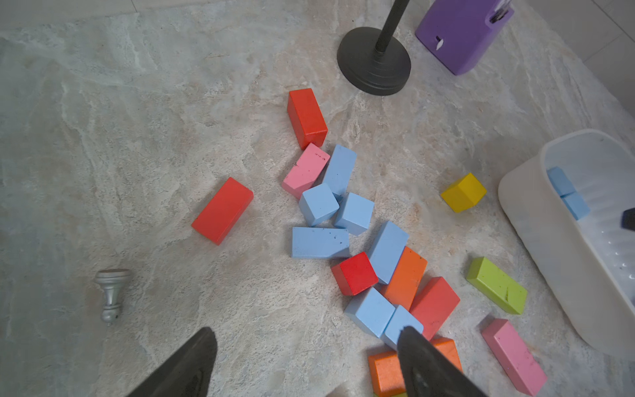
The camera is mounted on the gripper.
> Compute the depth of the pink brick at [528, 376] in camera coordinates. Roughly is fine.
About 22 cm.
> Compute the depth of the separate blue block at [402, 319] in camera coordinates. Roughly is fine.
About 20 cm.
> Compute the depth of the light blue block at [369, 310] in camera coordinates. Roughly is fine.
About 19 cm.
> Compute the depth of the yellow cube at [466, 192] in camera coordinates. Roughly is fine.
About 25 cm.
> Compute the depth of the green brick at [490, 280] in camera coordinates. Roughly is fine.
About 24 cm.
